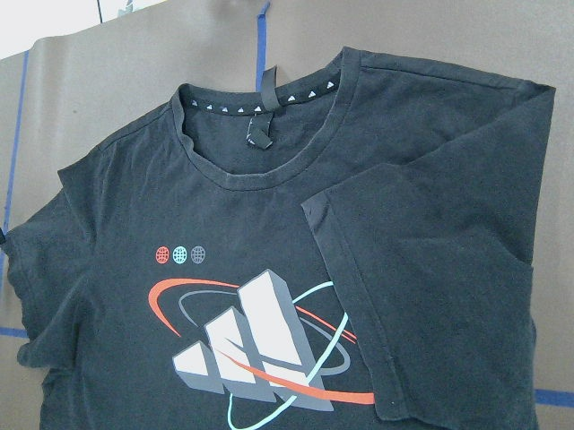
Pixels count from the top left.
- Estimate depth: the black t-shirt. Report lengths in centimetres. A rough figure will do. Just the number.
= 34
